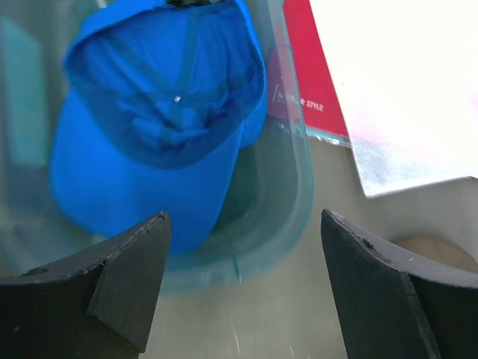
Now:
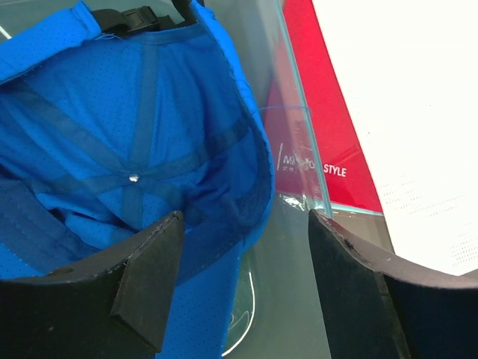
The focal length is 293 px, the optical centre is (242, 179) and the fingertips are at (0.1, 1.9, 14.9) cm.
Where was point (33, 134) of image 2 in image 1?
[119, 64]
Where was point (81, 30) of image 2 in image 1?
[154, 0]
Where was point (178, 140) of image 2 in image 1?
[208, 79]
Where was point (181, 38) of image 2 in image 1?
[215, 10]
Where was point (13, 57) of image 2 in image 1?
[110, 15]
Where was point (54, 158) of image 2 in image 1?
[130, 81]
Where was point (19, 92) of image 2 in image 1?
[110, 39]
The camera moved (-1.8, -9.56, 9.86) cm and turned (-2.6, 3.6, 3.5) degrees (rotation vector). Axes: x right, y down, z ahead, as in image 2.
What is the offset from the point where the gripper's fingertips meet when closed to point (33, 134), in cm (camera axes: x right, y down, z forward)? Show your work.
In image 1: (119, 64)
Lens distortion: small
With the camera's turn undone = (119, 64) rotated by (2.6, -3.6, -3.5) degrees = (86, 53)
Shift in y = 53 - 134 = -81 px
Pixels from centre = 53 - 179 = -126 px
Depth = (focal length * move down - pixels from centre * move ahead) / shift = (293 * (-9.56) - (-126) * 9.86) / (-81) = (-2801.08 - (-1242.36)) / (-81) = -1558.72 / (-81) = 19.2 cm
Right of the camera ≈ -13.9 cm
Down from the camera ≈ -3.1 cm
Offset = (right, down, depth) - fingertips = (-13.9, -3.1, 19.2) - (0.1, 1.9, 14.9) = (-14.0, -5.0, 4.3) cm
Between the fingers? no
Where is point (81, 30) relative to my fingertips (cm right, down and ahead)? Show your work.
In image 1: (154, 0)
Lens distortion: small
With the camera's turn undone = (154, 0) rotated by (2.6, -3.6, -3.5) degrees = (119, -17)
Shift in y = -17 - 30 = -47 px
Pixels from centre = -17 - 179 = -196 px
Depth = (focal length * move down - pixels from centre * move ahead) / shift = (293 * (-9.56) - (-196) * 9.86) / (-47) = (-2801.08 - (-1932.56)) / (-47) = -868.52 / (-47) = 18.5 cm
Right of the camera ≈ -10.3 cm
Down from the camera ≈ -9.6 cm
Offset = (right, down, depth) - fingertips = (-10.3, -9.6, 18.5) - (0.1, 1.9, 14.9) = (-10.4, -11.5, 3.6) cm
Between the fingers? no
